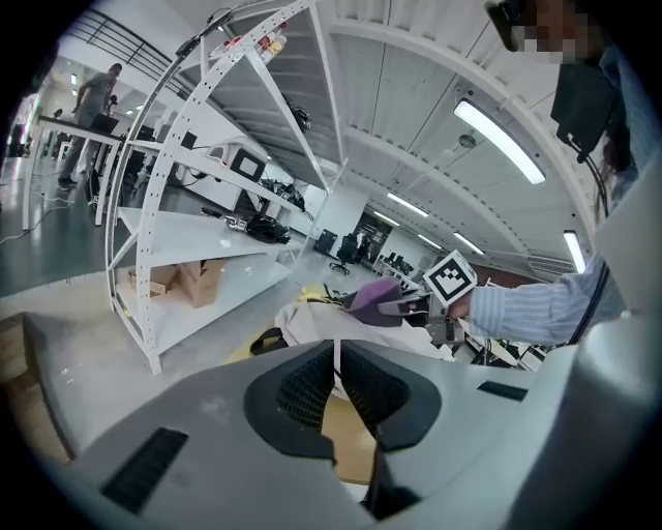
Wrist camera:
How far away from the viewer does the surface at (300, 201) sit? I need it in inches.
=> The distance between the lens and the surface at (300, 201) is 74.2 in.
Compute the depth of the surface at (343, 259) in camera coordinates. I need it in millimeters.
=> Measured from the camera, the surface at (343, 259) is 4685 mm away.
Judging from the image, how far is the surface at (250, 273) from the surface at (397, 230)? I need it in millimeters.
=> The surface at (397, 230) lies at a distance from the surface at (250, 273) of about 4638 mm.
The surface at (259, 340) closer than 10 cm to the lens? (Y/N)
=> N
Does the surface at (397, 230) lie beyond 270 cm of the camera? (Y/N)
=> Y
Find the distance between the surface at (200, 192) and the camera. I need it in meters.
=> The estimated depth of the surface at (200, 192) from the camera is 3.281 m.
